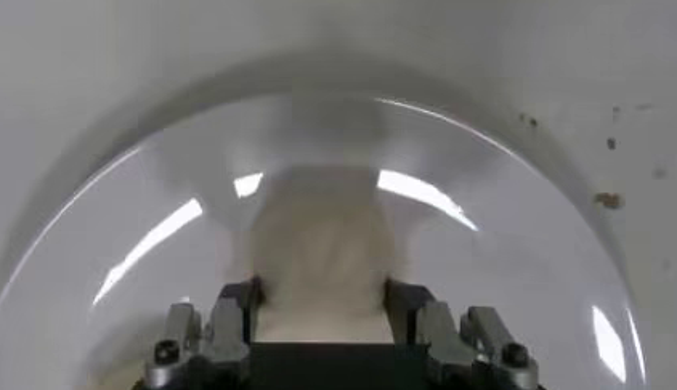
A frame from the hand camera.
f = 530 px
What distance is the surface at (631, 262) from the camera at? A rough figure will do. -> It's about 29 cm away.
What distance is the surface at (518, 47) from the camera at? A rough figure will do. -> It's about 27 cm away.
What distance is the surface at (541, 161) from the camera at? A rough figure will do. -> It's about 28 cm away.
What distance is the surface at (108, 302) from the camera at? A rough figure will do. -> It's about 24 cm away.
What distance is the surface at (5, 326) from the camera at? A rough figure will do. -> It's about 22 cm away.
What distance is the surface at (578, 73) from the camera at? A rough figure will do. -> It's about 27 cm away.
